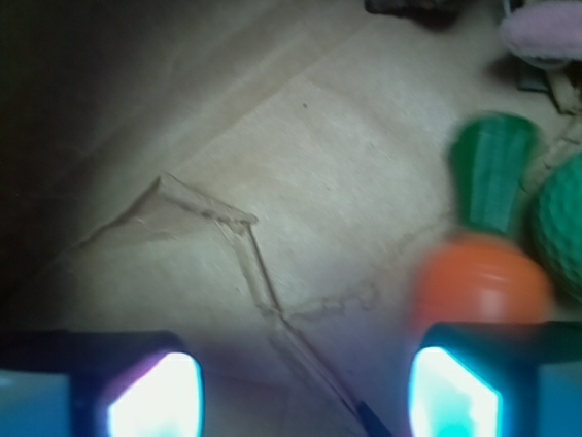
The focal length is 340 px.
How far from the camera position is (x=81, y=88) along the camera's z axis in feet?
0.323

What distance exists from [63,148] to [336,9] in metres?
0.096

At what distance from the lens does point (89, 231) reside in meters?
0.108

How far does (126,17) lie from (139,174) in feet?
0.153

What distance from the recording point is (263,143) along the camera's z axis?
10.7 cm

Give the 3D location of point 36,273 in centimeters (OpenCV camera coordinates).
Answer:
(-8.6, 1.8, 10.9)

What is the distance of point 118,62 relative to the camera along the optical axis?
10.1 cm

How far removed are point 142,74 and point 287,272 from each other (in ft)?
0.249

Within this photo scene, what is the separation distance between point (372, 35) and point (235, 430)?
0.128m

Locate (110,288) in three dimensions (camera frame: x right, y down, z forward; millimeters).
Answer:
(-58, 22, 106)

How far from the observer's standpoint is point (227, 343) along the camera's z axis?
3.94 inches

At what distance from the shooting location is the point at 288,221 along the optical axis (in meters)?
0.103

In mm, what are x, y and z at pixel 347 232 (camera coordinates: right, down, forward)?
(17, 4, 101)

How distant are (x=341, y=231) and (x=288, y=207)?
1.7 cm

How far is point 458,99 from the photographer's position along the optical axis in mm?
101

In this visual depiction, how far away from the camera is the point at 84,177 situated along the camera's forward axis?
10.6 cm

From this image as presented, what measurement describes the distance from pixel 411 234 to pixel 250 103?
2.51 inches

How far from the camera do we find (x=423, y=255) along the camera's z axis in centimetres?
9.7
